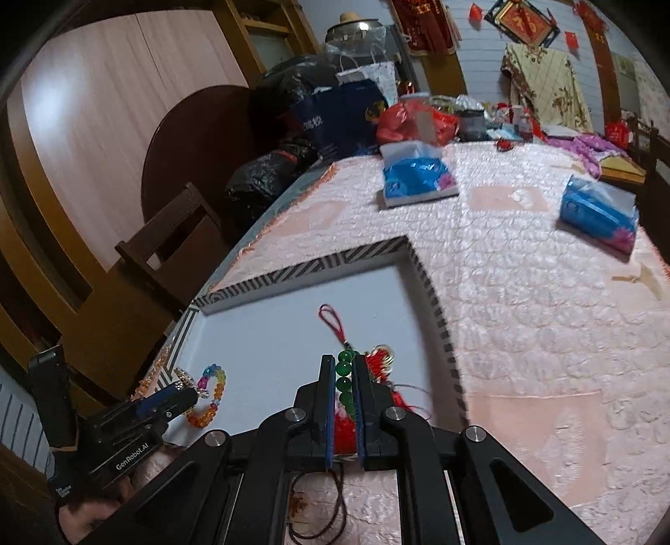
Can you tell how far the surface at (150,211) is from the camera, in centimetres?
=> 78.7 cm
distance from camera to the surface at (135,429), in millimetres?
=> 130 mm
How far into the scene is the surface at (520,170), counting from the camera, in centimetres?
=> 39.7 cm
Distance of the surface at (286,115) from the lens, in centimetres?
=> 105.7 cm
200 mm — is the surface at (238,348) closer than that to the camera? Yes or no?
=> No
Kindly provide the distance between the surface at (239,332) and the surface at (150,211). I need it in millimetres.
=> 857 mm
